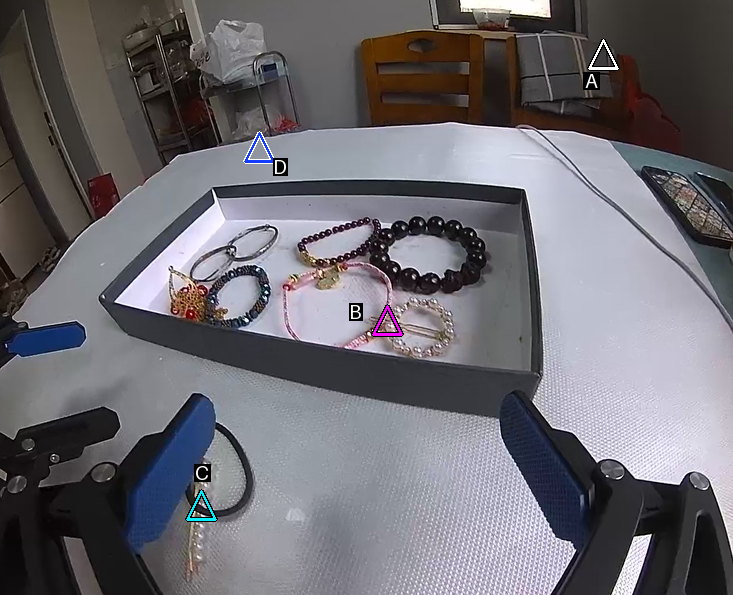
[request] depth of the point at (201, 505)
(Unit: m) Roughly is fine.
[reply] About 0.14 m.
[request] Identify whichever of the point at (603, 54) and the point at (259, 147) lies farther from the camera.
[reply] The point at (603, 54).
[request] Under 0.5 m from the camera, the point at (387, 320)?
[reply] Yes.
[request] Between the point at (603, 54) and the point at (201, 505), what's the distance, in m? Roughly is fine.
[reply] About 1.24 m.
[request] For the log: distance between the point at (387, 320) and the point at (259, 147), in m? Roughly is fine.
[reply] About 0.47 m.
